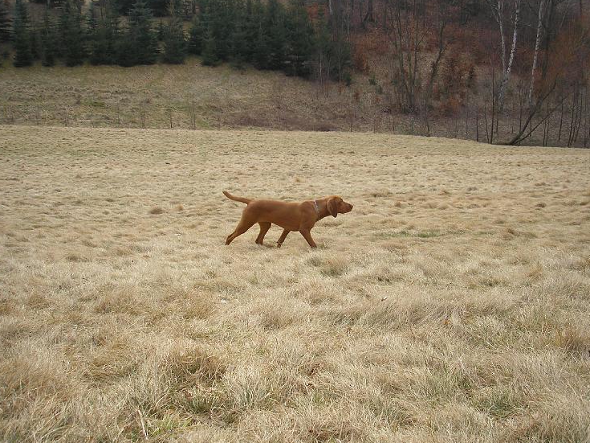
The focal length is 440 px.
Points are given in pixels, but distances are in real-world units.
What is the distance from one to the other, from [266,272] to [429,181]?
13172 mm

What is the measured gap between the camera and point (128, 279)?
5453 millimetres

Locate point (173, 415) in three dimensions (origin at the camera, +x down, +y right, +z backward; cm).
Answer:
(112, -70, -257)

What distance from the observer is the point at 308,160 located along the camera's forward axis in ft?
76.0

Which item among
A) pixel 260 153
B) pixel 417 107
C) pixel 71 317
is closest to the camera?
pixel 71 317

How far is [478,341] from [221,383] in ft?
7.01

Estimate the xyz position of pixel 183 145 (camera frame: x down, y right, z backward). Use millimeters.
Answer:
(-4498, -6646, -26193)

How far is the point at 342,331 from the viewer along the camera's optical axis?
153 inches

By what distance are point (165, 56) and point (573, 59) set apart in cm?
4090

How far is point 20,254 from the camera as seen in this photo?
23.3 ft

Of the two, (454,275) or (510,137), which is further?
(510,137)

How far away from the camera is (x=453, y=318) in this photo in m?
4.05

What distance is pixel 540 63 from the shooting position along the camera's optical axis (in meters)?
45.5

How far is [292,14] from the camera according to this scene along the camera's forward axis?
5180 cm

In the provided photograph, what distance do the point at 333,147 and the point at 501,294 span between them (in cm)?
2341

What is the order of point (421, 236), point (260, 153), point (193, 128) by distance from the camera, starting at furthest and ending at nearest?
point (193, 128)
point (260, 153)
point (421, 236)

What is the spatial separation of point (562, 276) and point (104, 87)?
149 ft

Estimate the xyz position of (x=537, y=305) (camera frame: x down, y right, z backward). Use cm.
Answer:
(83, 240, -433)

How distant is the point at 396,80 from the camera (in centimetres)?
4704

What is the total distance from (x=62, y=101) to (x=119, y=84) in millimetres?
6598

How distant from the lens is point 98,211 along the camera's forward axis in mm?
12467

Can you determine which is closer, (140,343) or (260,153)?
(140,343)

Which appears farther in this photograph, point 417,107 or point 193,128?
point 417,107
